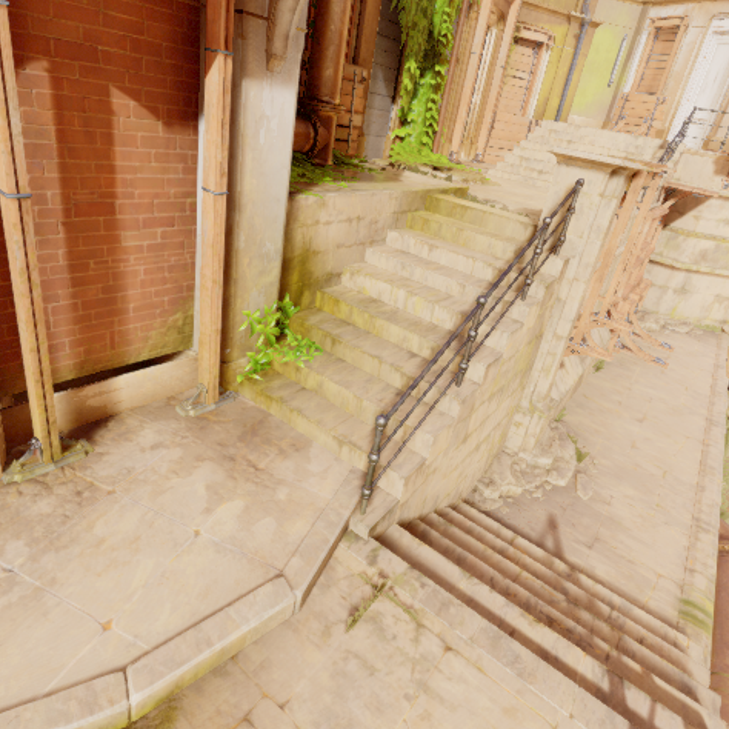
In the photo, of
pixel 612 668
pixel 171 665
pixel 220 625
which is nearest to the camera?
pixel 171 665

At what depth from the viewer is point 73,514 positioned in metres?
3.87

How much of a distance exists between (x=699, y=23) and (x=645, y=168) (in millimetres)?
15123

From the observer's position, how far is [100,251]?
4.21 meters

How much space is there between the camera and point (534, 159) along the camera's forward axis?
44.6ft

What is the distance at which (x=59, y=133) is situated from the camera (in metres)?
3.59

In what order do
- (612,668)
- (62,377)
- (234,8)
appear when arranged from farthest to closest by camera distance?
(62,377)
(612,668)
(234,8)

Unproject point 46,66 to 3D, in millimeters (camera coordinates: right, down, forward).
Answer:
(-2215, -2088, 3359)

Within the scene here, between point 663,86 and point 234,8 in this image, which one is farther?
point 663,86

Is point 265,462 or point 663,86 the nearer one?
point 265,462

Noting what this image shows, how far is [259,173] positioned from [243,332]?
65.9 inches

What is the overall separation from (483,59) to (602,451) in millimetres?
12014

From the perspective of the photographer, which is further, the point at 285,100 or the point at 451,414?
the point at 451,414

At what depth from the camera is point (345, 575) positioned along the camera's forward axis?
13.0 ft

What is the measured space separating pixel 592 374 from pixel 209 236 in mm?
9542

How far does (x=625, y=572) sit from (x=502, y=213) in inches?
199

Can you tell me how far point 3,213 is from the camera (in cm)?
328

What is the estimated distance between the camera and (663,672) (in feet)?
14.5

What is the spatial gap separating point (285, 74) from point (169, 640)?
175 inches

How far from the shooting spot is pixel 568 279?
6.46 meters

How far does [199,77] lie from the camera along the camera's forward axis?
4123mm

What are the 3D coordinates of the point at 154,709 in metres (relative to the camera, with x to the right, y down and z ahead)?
(-1.20, 1.96, 3.02)

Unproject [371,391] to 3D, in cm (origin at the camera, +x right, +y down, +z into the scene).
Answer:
(8, 26, 517)
